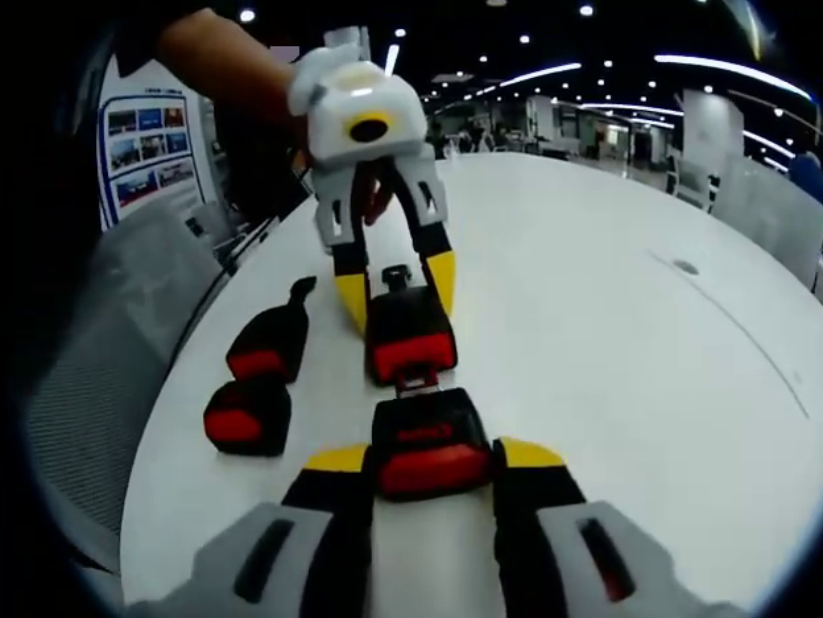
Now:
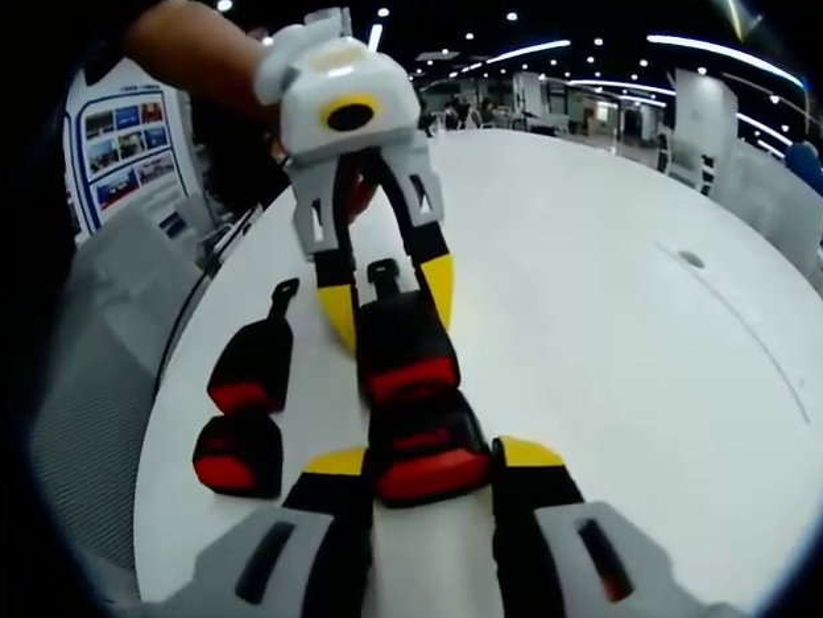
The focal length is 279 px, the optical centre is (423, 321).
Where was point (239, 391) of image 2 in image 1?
[255, 359]
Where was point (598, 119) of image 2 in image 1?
[608, 143]
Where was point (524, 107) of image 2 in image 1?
[536, 131]
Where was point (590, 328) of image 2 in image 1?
[582, 320]
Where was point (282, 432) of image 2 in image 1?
[292, 399]
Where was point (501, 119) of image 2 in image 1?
[514, 143]
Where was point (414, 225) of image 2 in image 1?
[422, 224]
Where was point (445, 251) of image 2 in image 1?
[448, 248]
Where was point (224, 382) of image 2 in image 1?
[243, 351]
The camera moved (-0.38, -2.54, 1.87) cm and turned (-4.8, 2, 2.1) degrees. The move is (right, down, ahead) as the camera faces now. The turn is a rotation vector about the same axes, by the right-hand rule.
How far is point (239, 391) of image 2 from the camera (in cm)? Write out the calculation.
In image 1: (255, 359)
Lens distortion: too large to triangulate
Depth ≈ 13.3 cm
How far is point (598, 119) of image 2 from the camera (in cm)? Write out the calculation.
In image 1: (608, 143)
Lens distortion: too large to triangulate
Depth ≈ 357.4 cm
